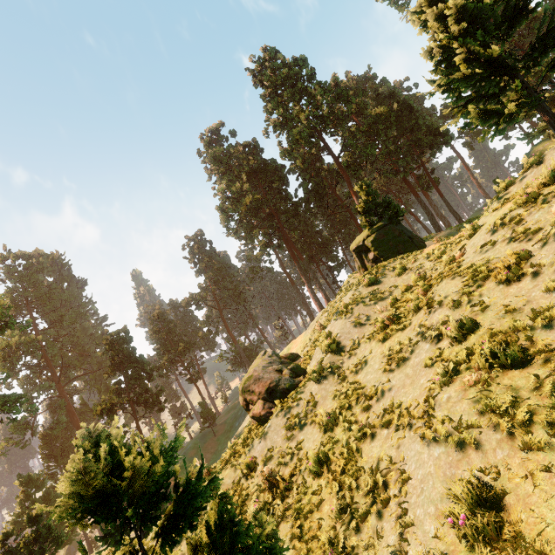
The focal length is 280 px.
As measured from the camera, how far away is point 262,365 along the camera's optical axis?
1364cm

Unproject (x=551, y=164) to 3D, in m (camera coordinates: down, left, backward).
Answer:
(-3.34, -8.11, -8.25)

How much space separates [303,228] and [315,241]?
3.51m

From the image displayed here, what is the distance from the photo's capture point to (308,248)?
55.1 meters

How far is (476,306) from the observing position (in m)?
6.46

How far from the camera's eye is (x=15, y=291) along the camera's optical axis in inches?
2418

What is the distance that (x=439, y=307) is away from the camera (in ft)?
24.7

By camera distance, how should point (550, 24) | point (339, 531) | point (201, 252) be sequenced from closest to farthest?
point (339, 531), point (550, 24), point (201, 252)

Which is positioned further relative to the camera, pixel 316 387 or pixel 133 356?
pixel 133 356

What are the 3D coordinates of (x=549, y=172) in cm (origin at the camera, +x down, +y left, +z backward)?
(-309, -797, -818)

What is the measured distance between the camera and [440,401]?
5.12m

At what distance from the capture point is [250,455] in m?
10.3

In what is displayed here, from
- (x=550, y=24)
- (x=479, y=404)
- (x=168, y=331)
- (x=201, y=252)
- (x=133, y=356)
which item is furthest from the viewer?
(x=201, y=252)

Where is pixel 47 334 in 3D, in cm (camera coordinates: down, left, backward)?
(1180, 4756, -5780)

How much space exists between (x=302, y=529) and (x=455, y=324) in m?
5.56

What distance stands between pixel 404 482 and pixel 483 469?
148cm

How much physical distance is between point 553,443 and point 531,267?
12.7 feet

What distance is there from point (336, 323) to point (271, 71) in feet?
111

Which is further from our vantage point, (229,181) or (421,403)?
(229,181)

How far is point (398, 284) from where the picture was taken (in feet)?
39.9

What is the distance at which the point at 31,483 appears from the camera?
41.2m

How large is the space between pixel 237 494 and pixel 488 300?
30.5 ft

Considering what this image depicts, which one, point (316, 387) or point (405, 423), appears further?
point (316, 387)
